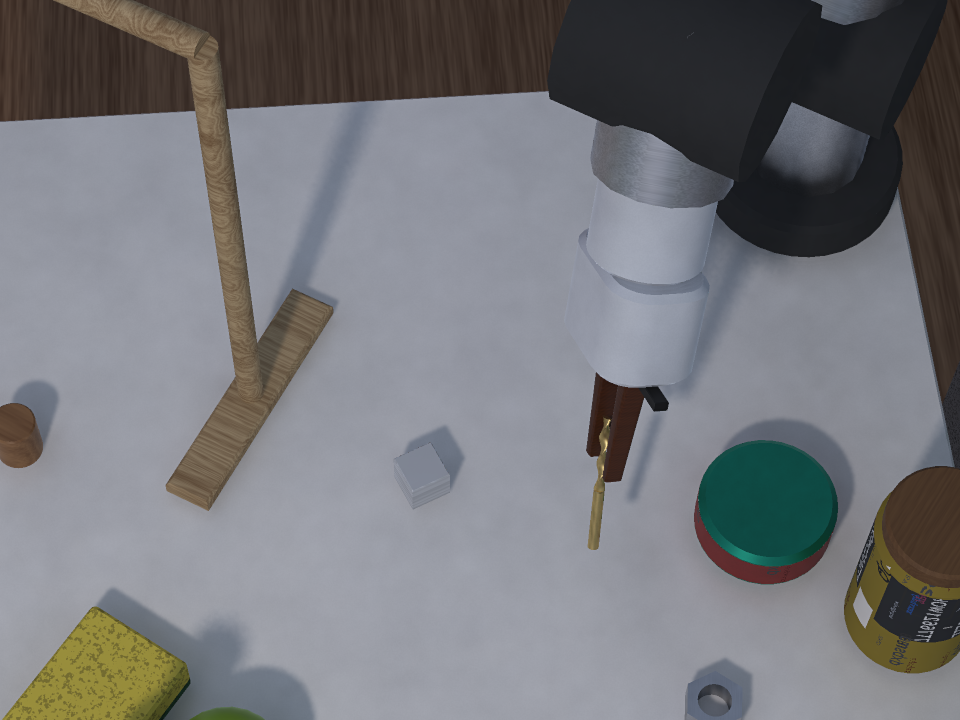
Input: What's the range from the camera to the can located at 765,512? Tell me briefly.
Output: Approximately 1.40m.
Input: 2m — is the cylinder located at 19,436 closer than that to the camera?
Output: Yes.
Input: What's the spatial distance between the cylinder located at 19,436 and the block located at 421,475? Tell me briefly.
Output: Around 0.25m, point to point.
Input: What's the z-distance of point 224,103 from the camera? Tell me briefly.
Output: Around 1.19m.
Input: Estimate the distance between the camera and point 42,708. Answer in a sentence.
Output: The depth is 1.34m.
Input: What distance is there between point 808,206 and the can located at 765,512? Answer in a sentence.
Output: I get 0.22m.
